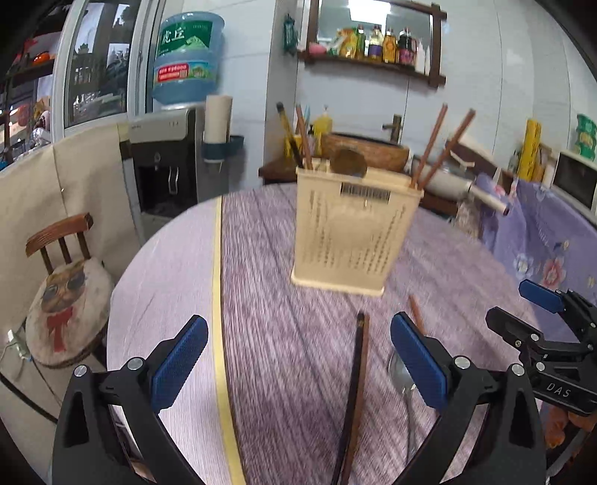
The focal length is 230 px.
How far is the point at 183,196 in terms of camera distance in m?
0.734

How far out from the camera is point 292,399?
17.8 cm

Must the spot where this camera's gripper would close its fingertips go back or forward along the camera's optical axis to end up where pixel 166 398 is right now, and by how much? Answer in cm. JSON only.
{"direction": "back", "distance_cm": 7.2}

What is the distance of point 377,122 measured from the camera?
100.8 cm

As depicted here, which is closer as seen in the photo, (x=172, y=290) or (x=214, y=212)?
(x=172, y=290)

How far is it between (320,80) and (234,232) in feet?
3.398

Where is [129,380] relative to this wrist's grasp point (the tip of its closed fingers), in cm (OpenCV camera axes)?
(-5.6, 0.9, -8.0)

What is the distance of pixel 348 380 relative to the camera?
19.7 centimetres

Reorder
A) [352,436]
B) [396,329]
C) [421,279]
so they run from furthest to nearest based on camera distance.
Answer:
[421,279], [352,436], [396,329]

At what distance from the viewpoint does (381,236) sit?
0.251 metres

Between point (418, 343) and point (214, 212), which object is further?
point (214, 212)

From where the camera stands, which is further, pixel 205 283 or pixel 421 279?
pixel 421 279

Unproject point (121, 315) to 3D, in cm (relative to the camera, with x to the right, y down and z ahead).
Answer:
(-22.9, 8.3, 22.0)

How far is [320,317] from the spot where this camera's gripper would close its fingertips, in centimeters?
14.4

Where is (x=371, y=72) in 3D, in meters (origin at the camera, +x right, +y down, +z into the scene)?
(0.371, -0.910, 0.866)

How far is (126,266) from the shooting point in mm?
776

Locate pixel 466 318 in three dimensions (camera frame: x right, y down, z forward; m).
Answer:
(0.251, 0.103, 0.265)

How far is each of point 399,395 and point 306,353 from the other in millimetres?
108

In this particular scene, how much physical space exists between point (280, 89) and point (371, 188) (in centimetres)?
88.5

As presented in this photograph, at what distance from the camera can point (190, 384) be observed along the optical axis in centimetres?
17.4

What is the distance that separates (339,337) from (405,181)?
0.693 feet

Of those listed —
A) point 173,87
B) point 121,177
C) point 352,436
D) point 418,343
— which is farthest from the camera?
point 121,177

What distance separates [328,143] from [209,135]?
44.3 centimetres

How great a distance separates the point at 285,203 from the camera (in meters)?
0.533

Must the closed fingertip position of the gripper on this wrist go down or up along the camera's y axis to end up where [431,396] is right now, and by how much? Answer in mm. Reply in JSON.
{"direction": "down", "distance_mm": 17}

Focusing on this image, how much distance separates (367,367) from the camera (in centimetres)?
21.0

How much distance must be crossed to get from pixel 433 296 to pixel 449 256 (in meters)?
0.158
